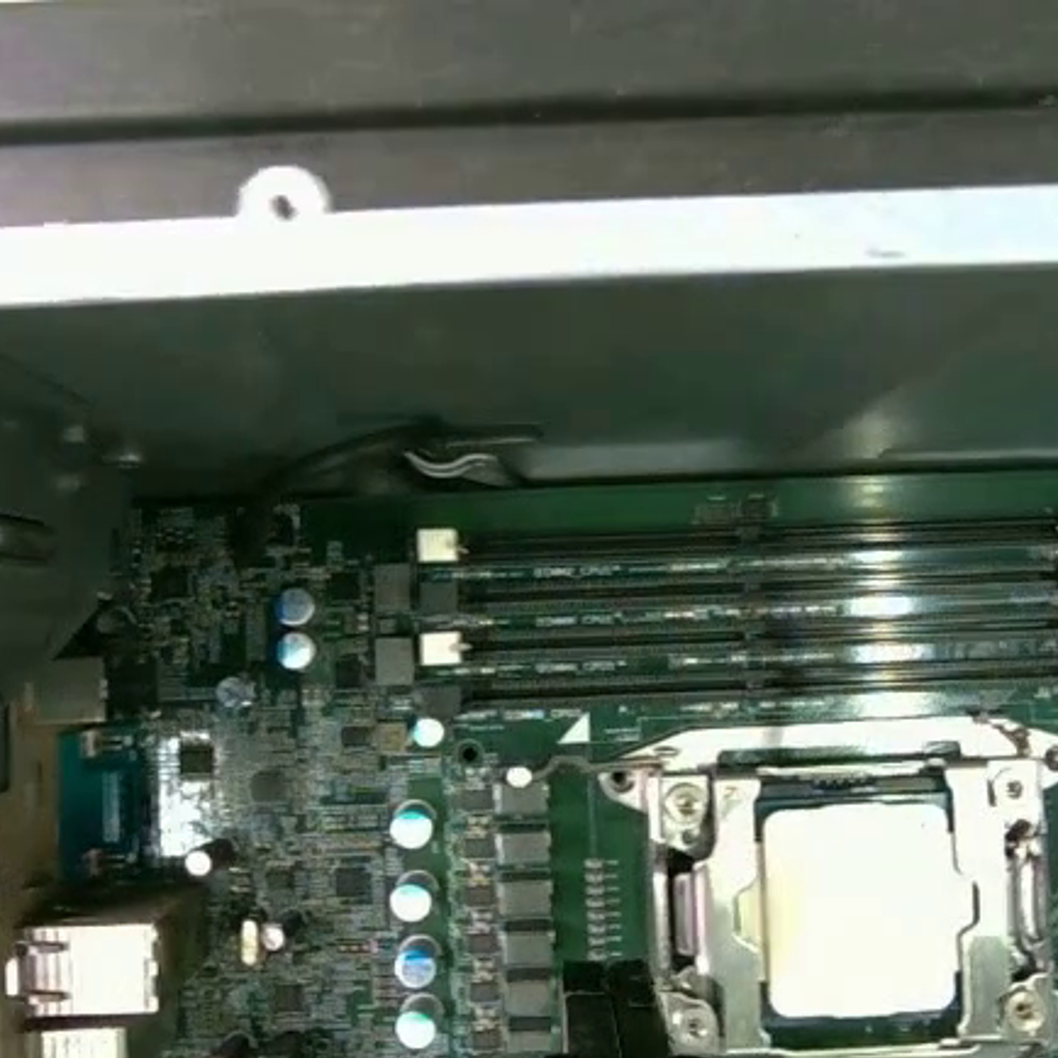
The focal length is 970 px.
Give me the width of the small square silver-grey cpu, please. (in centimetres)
4.3 centimetres
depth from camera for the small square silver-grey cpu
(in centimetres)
19.9 centimetres
